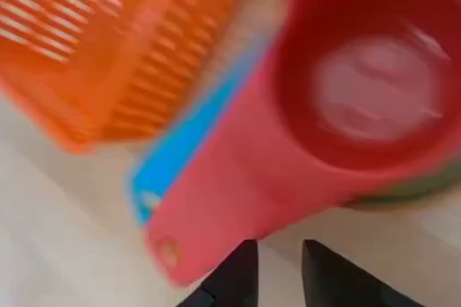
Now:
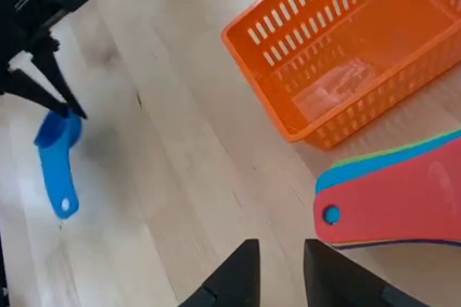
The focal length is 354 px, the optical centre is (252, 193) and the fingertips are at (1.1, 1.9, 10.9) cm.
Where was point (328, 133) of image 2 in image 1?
[135, 119]
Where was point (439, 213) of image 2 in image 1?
[263, 190]
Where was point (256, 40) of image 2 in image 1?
[17, 39]
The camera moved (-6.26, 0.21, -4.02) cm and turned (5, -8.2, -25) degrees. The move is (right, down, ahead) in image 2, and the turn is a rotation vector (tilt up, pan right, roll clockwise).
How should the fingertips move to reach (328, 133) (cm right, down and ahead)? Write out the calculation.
Match in image 1: (135, 119)
Lens distortion: small
Corrected for the turn = (135, 119) rotated by (-5, 8.2, 25) degrees = (222, 122)
Parallax in x = 222 - 328 = -106 px
Pixels from centre = 222 - 252 = -30 px
Depth = (focal length · move right - pixels from centre · move ahead) / parallax = (354 · (-6.26) - (-30) · (-4.02)) / (-106) = (-2216.04 - 120.6) / (-106) = -2336.64 / (-106) = 22.0 cm
Right of the camera = (x - centre x) · depth / focal length = (328 - 252) · 22.0 / 354 = 4.7 cm
Down from the camera = (y - centre y) · depth / focal length = (133 - 193) · 22.0 / 354 = -3.7 cm
From the fingertips = (right, down, depth) - fingertips = (4.7, -3.7, 22.0) - (1.1, 1.9, 10.9) = (3.6, -5.6, 11.1) cm
If I closed now, would that point be between the fingertips? no
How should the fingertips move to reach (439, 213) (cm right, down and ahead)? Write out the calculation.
Match in image 1: (263, 190)
Lens distortion: small
Corrected for the turn = (263, 190) rotated by (-5, 8.2, 25) degrees = (306, 236)
Parallax in x = 306 - 439 = -133 px
Pixels from centre = 306 - 252 = 54 px
Depth = (focal length · move right - pixels from centre · move ahead) / parallax = (354 · (-6.26) - 54 · (-4.02)) / (-133) = (-2216.04 - (-217.08)) / (-133) = -1998.96 / (-133) = 15.0 cm
Right of the camera = (x - centre x) · depth / focal length = (439 - 252) · 15.0 / 354 = 7.9 cm
Down from the camera = (y - centre y) · depth / focal length = (213 - 193) · 15.0 / 354 = 0.8 cm
From the fingertips = (right, down, depth) - fingertips = (7.9, 0.8, 15.0) - (1.1, 1.9, 10.9) = (6.8, -1.1, 4.1) cm
If I closed now, would that point be between the fingertips? no
